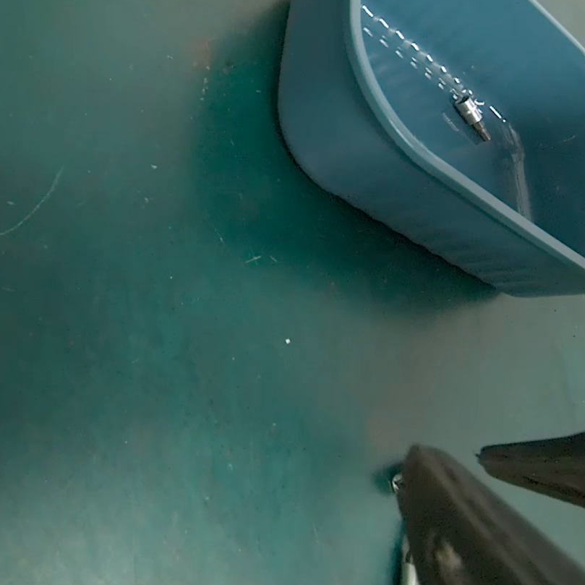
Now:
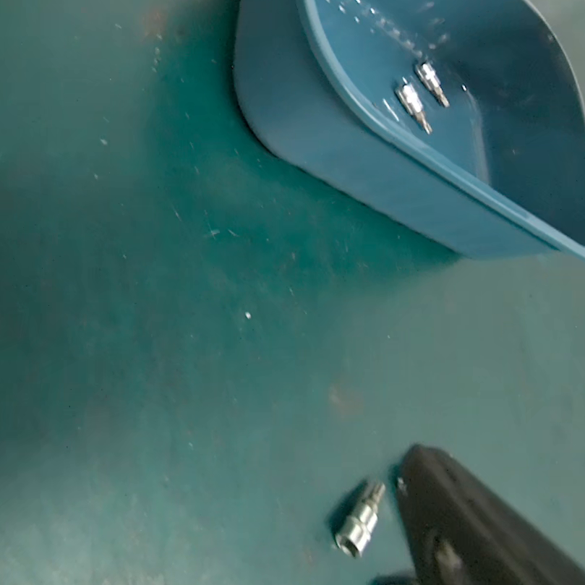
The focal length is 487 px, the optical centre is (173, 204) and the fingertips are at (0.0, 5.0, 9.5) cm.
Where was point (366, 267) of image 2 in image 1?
[405, 299]
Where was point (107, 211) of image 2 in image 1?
[156, 233]
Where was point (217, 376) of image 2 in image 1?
[257, 399]
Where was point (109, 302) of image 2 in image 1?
[156, 321]
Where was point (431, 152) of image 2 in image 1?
[472, 185]
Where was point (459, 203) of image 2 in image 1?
[500, 238]
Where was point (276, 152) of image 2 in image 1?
[318, 181]
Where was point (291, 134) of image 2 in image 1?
[333, 164]
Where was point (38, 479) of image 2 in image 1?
[86, 488]
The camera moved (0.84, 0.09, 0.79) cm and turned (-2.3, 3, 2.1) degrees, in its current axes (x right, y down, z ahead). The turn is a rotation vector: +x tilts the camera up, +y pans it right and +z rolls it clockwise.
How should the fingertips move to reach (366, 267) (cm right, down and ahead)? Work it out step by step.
Match in image 1: (405, 299)
Lens distortion: small
Corrected for the turn = (405, 299) rotated by (2.3, -3, -2.1) degrees = (376, 269)
Parallax in x = 376 − 366 = 10 px
Pixels from centre = 376 − 173 = 203 px
Depth = (focal length × move right − pixels from centre × move ahead) / parallax = (487 × 0.84 − 203 × 0.79) / 10 = (409.08 − 160.37) / 10 = 248.71 / 10 = 24.9 cm
Right of the camera = (x − centre x) × depth / focal length = (366 − 173) × 24.9 / 487 = 9.9 cm
Down from the camera = (y − centre y) × depth / focal length = (267 − 204) × 24.9 / 487 = 3.2 cm
From the fingertips = (right, down, depth) − fingertips = (9.9, 3.2, 24.9) − (0.0, 5.0, 9.5) = (9.9, -1.8, 15.4) cm
If I closed now, would that point be between the fingertips? no
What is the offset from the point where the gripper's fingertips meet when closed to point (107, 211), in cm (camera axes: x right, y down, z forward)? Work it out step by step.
Match in image 1: (156, 233)
Lens distortion: small
Corrected for the turn = (156, 233) rotated by (2.3, -3, -2.1) degrees = (131, 215)
Parallax in x = 131 − 107 = 24 px
Pixels from centre = 131 − 173 = -42 px
Depth = (focal length × move right − pixels from centre × move ahead) / parallax = (487 × 0.84 − (-42) × 0.79) / 24 = (409.08 − (-33.18)) / 24 = 442.26 / 24 = 18.4 cm
Right of the camera = (x − centre x) × depth / focal length = (107 − 173) × 18.4 / 487 = -2.5 cm
Down from the camera = (y − centre y) × depth / focal length = (211 − 204) × 18.4 / 487 = 0.3 cm
From the fingertips = (right, down, depth) − fingertips = (-2.5, 0.3, 18.4) − (0.0, 5.0, 9.5) = (-2.5, -4.7, 8.9) cm
If I closed now, would that point be between the fingertips? no
